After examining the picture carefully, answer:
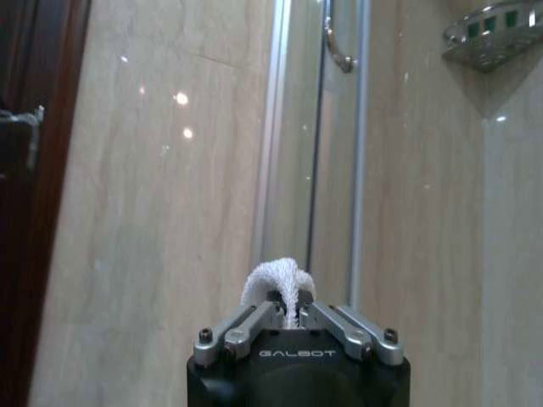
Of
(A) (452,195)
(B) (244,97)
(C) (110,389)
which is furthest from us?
(A) (452,195)

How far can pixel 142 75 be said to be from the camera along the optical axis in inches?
29.81

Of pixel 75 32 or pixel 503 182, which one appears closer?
pixel 75 32

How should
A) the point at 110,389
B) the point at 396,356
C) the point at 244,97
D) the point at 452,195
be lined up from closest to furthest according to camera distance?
the point at 396,356 → the point at 110,389 → the point at 244,97 → the point at 452,195

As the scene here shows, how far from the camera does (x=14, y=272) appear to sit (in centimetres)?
71.1

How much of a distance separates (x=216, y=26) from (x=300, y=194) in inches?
17.97

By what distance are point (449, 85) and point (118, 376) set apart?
1.263 m

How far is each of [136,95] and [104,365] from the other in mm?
533

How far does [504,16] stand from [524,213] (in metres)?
0.480

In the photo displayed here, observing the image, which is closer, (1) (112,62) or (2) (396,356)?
(2) (396,356)

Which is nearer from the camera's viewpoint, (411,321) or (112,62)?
(112,62)

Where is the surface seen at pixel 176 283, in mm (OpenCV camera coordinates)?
(-264, 149, 734)

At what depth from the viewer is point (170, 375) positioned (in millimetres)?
711

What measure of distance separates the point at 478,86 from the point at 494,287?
56.0cm

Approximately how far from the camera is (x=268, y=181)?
78.2 centimetres

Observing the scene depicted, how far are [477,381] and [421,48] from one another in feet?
2.877

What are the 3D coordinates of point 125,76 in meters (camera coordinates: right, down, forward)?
(-0.412, -0.273, 0.745)

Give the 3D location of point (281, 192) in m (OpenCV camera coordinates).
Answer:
(0.017, -0.039, 0.808)

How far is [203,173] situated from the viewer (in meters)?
0.776

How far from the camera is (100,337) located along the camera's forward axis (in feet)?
2.233

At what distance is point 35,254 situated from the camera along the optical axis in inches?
25.51

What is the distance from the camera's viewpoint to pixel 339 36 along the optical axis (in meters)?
0.431

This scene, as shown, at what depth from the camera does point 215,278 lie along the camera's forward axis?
0.760 meters
